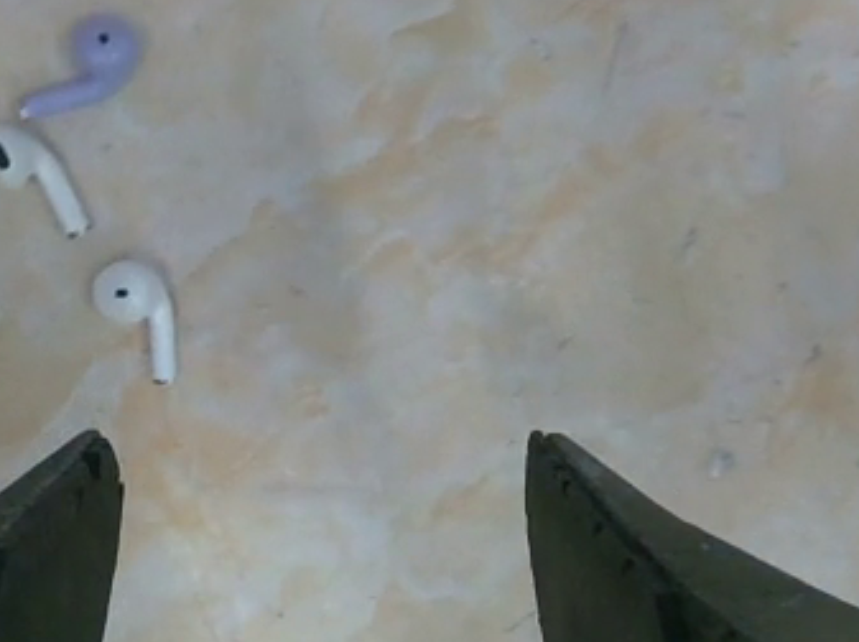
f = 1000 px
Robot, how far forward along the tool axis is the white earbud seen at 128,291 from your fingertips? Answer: 3.4 inches
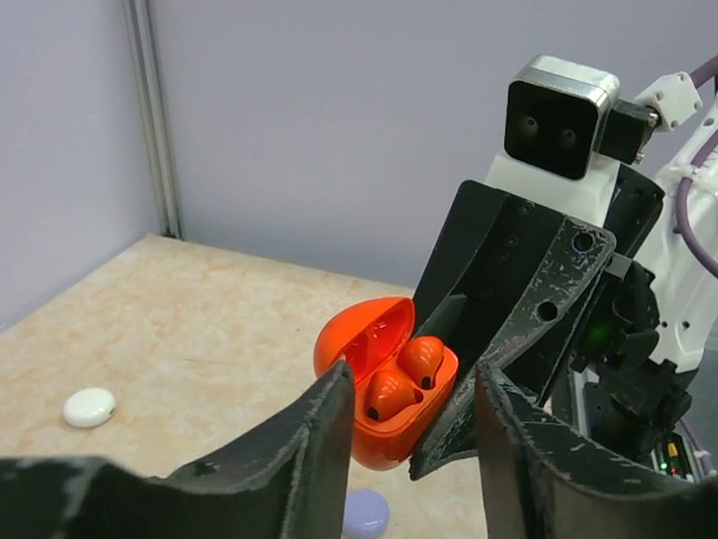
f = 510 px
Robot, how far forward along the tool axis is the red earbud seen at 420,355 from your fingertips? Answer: 0.4 inches
